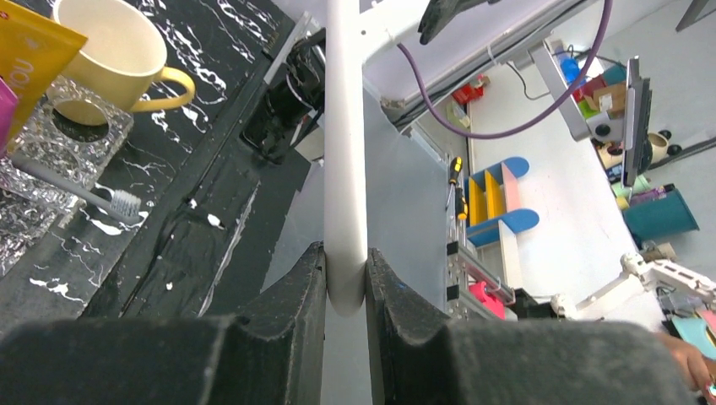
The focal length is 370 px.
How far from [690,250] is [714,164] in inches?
21.34

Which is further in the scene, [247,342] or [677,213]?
[677,213]

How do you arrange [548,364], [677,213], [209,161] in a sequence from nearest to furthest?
[548,364] → [209,161] → [677,213]

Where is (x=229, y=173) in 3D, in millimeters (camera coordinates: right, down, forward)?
(-155, -42, 463)

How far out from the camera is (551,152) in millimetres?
2656

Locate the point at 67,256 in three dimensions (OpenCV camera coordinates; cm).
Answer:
(-24.1, 4.3, 30.7)

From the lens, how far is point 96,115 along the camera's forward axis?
294 millimetres

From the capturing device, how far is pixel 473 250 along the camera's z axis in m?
2.540

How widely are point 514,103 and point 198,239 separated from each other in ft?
11.279

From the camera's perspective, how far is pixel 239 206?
45.3cm

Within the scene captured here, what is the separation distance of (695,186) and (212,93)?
2.590 m

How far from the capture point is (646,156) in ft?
1.841

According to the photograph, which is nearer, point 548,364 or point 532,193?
point 548,364

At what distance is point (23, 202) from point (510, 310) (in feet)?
3.107

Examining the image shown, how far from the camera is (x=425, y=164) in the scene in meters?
0.873

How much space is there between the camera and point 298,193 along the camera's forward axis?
1.749 feet

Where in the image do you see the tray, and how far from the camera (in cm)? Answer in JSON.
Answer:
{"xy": [51, 143], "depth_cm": 25.6}

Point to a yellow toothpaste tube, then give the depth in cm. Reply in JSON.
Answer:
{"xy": [26, 59], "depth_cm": 22.8}

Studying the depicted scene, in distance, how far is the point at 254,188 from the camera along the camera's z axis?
1.577 feet

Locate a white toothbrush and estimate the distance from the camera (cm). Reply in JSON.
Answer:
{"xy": [344, 126], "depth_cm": 12.3}
